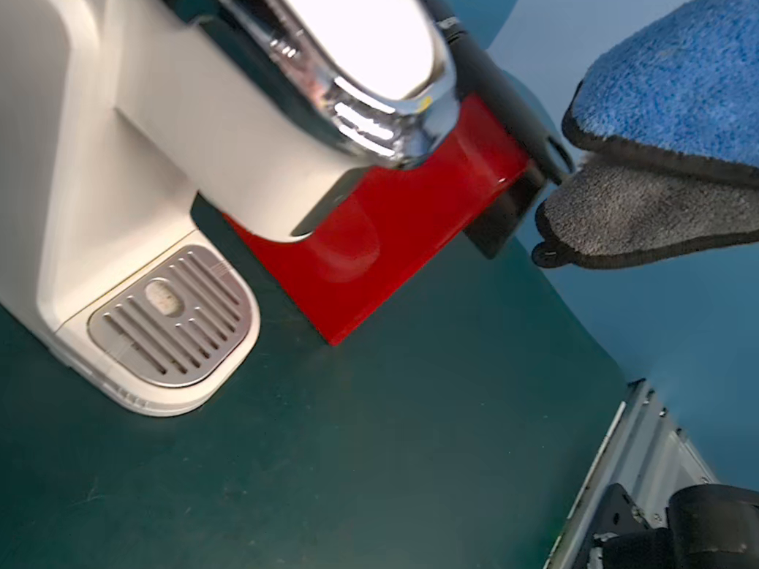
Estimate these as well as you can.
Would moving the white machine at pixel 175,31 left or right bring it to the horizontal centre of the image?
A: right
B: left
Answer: A
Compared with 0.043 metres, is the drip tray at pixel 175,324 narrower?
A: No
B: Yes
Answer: A
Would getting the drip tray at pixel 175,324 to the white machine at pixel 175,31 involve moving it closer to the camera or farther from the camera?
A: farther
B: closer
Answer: B
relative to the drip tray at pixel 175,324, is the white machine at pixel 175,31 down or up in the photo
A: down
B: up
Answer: B
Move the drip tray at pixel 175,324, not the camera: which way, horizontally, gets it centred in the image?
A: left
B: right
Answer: B
